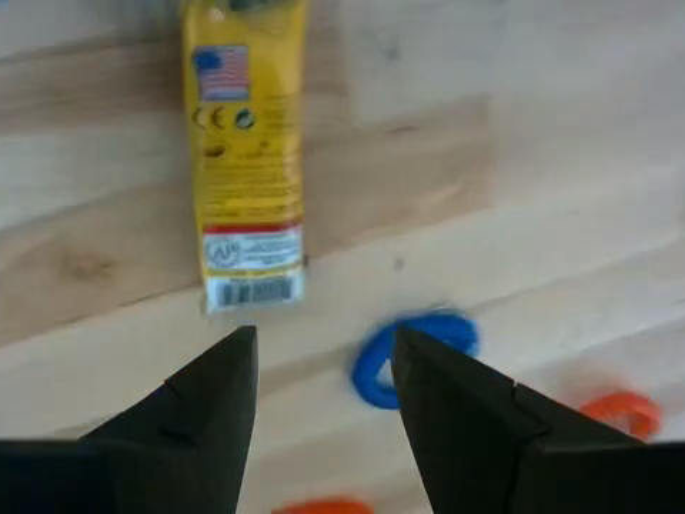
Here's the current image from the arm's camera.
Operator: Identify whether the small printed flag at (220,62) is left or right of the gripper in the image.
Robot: left
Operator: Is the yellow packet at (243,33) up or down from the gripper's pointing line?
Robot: up
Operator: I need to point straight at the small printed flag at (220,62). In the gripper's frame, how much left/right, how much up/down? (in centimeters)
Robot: left: 2.7 cm; up: 6.3 cm
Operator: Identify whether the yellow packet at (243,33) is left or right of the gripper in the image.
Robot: left
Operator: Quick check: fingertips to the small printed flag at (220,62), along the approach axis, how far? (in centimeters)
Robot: 3.0 cm
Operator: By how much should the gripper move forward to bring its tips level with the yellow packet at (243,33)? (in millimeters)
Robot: 31 mm
